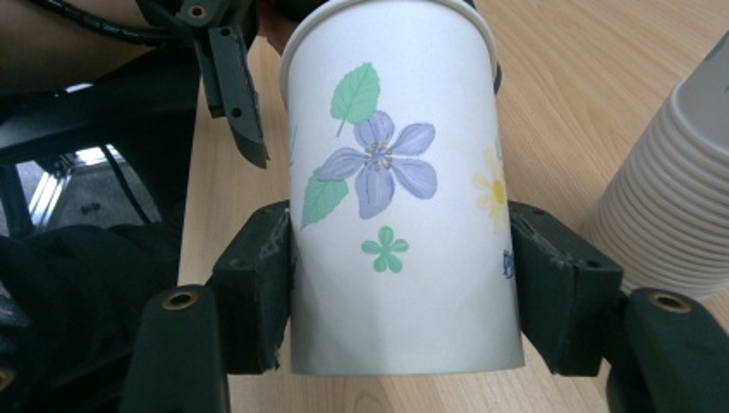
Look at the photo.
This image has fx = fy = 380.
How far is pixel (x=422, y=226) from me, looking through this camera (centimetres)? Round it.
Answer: 7 cm
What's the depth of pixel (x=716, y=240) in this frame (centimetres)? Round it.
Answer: 16 cm
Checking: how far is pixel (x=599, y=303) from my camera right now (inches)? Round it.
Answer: 3 in
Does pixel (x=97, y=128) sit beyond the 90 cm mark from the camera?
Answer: no
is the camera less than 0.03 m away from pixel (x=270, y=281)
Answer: no
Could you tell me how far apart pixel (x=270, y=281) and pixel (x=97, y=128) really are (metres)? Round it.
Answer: 0.40 m
